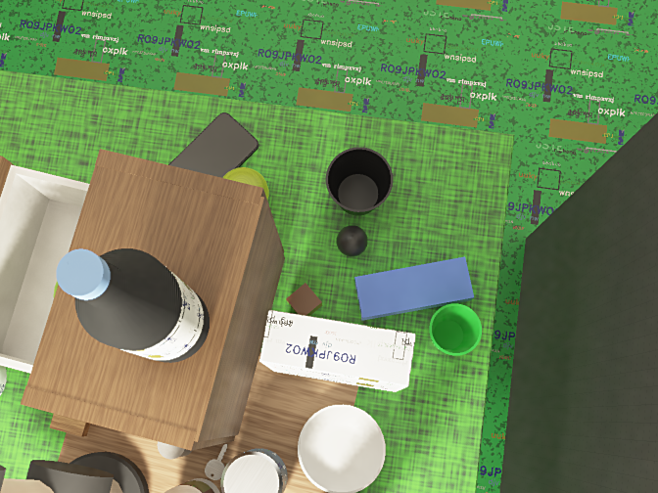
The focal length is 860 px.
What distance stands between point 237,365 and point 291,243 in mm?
273

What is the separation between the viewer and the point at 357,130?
48.15 inches

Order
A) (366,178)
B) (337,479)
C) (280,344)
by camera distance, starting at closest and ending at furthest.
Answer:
(280,344) → (337,479) → (366,178)

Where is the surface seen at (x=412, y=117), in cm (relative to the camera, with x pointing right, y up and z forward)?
(18.5, 28.5, 192.4)

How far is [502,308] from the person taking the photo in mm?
1839

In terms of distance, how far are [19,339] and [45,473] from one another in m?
0.162

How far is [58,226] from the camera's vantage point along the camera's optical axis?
1.014 m

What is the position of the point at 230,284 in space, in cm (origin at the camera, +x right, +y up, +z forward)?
(-9.6, -3.7, 84.0)

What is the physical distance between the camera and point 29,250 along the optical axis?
99.9 cm

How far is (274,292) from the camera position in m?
1.162

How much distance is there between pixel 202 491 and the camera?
3.361 feet

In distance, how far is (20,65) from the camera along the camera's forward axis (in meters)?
1.960

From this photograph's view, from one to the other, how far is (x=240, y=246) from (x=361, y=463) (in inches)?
16.48

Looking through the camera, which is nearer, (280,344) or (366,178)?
(280,344)

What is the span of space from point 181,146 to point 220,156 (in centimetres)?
6.1

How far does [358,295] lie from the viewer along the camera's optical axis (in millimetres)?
1145
